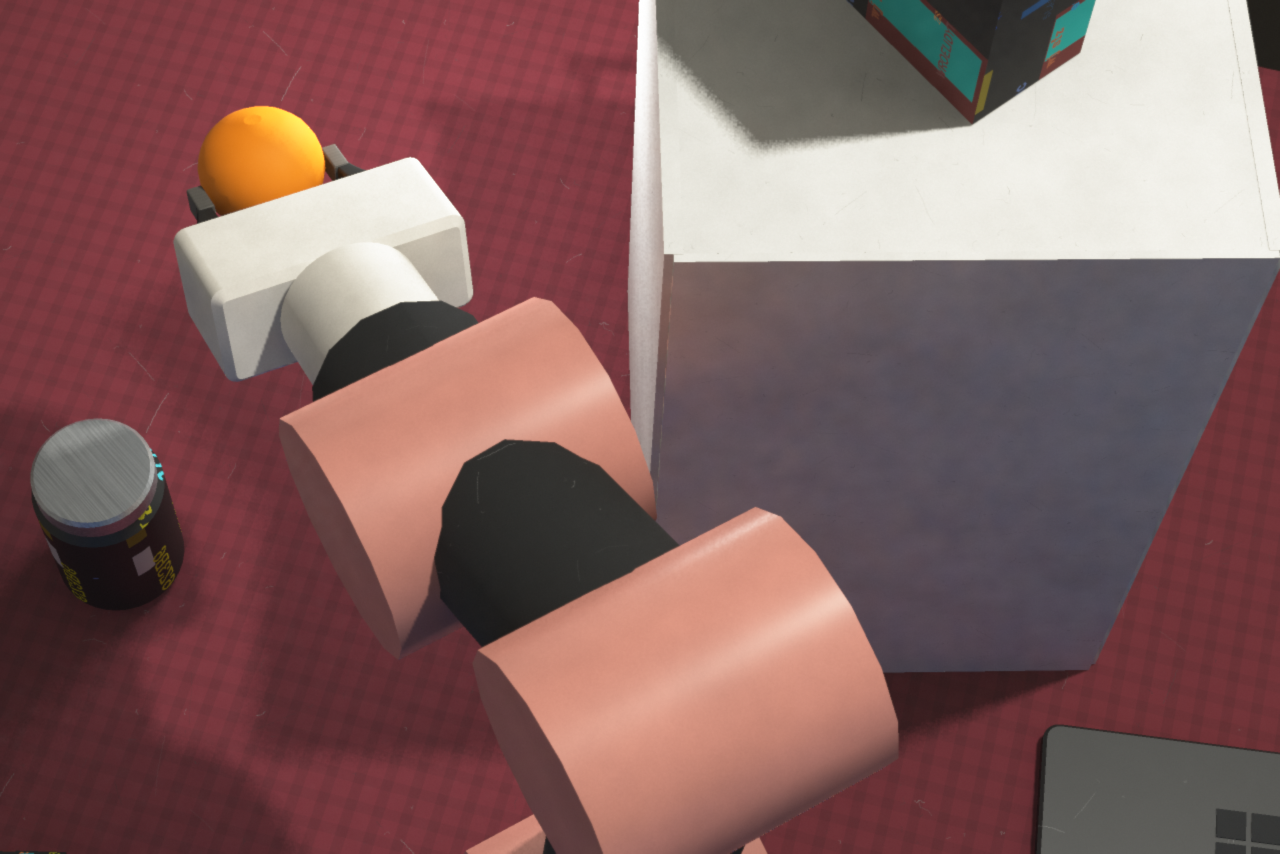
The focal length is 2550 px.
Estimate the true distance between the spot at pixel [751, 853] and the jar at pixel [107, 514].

0.40 m

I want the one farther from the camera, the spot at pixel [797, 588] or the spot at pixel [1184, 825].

The spot at pixel [1184, 825]

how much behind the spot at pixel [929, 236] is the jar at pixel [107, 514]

0.29 m

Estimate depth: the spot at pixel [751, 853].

1.17 m

